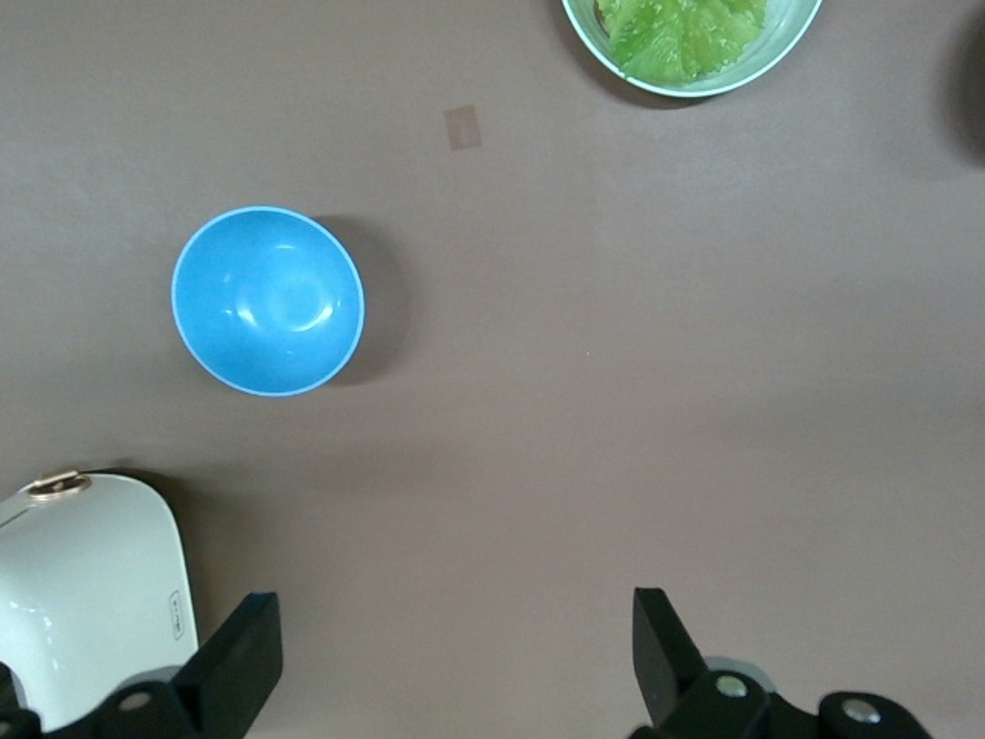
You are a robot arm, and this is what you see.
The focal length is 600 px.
tool tip to the white appliance at (85,591), distance please
Round it. Reply in plain English. Straight-line range from the fingertips to the white appliance at (85,591): 14 inches.
